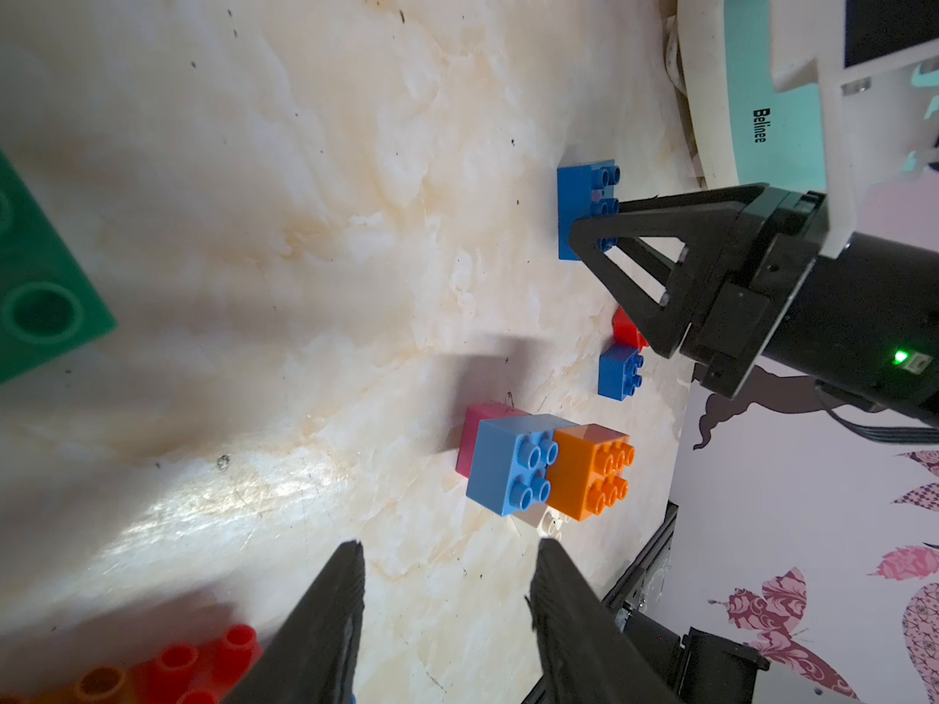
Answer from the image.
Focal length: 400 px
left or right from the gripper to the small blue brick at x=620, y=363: Right
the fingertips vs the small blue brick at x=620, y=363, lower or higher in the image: Lower
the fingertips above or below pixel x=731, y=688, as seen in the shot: Above
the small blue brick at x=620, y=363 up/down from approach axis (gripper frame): Down 61mm
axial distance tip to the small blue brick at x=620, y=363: 197mm
